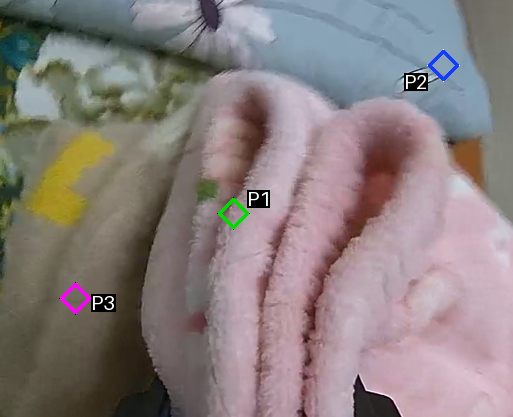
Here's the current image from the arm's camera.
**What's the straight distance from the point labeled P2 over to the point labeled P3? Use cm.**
48.1 centimeters

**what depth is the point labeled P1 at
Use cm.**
9.7 centimeters

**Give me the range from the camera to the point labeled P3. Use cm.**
12.6 centimeters

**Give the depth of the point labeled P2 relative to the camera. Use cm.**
44.8 centimeters

